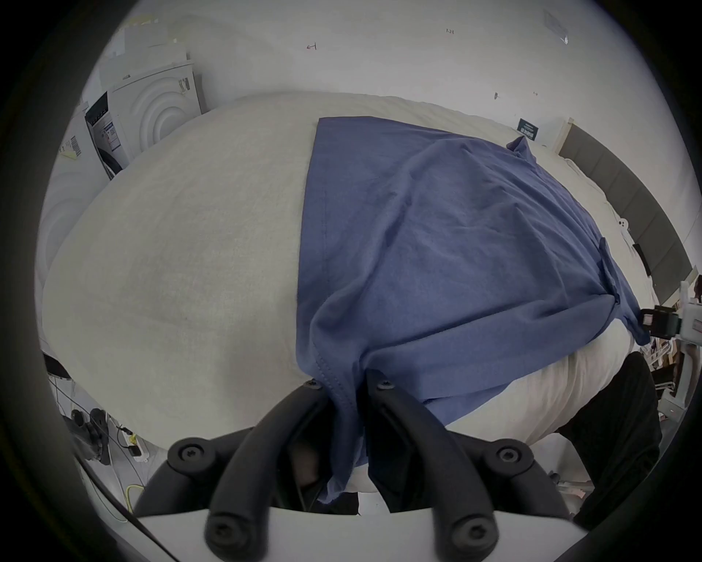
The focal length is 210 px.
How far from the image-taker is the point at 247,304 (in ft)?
0.421

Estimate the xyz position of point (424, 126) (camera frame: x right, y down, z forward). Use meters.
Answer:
(0.165, -0.352, 0.364)

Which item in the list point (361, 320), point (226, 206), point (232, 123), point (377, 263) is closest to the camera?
point (361, 320)

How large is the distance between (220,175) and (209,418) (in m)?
0.269

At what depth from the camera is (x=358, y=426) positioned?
8.9 centimetres

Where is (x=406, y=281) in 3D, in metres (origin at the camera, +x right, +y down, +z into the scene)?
(0.039, 0.000, 0.144)

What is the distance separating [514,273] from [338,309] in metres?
0.162

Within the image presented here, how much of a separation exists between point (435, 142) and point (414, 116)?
0.265 meters

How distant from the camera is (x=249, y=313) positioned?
0.125 meters

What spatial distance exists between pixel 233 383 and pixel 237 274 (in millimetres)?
78

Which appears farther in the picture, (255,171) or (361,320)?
(255,171)

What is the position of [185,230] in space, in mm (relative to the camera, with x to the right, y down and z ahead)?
(-166, -51, 161)

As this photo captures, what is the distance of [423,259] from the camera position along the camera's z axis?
155 mm

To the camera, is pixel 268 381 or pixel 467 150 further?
pixel 467 150

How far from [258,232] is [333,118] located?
1.027 ft

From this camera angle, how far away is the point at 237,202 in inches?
7.18

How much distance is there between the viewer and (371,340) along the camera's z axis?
122 millimetres

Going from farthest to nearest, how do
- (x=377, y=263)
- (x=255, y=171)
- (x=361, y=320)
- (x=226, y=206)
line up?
(x=255, y=171) > (x=226, y=206) > (x=377, y=263) > (x=361, y=320)

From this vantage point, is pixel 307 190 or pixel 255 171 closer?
pixel 307 190

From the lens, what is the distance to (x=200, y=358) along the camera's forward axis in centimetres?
10.6

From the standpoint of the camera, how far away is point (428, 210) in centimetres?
18.5

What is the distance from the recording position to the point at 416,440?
0.051 meters

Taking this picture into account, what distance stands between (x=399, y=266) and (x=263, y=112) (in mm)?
563
